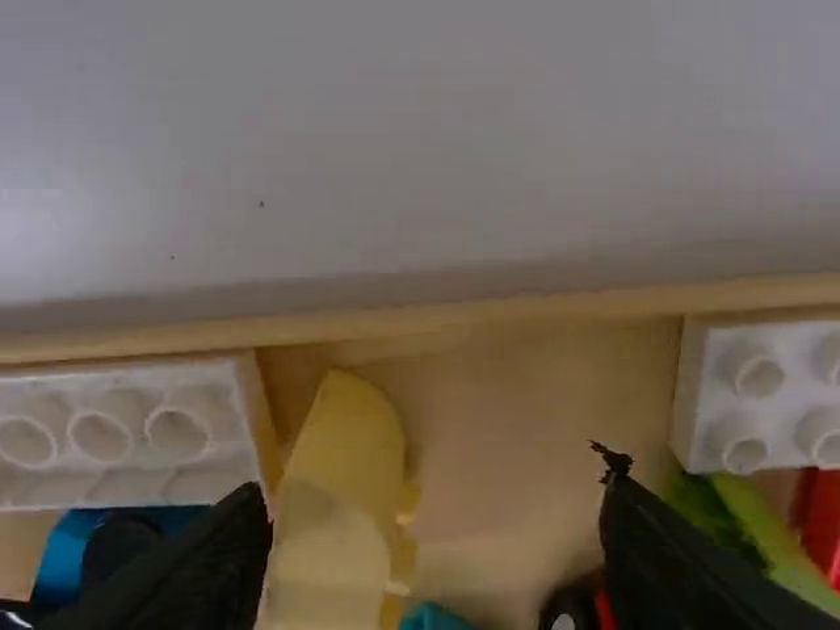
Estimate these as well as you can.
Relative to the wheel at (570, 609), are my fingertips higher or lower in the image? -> higher
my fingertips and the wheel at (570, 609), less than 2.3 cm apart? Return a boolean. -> false
